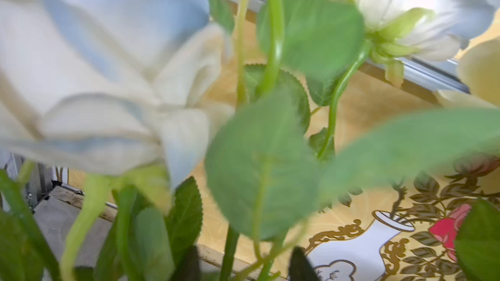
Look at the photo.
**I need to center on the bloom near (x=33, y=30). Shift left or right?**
Left

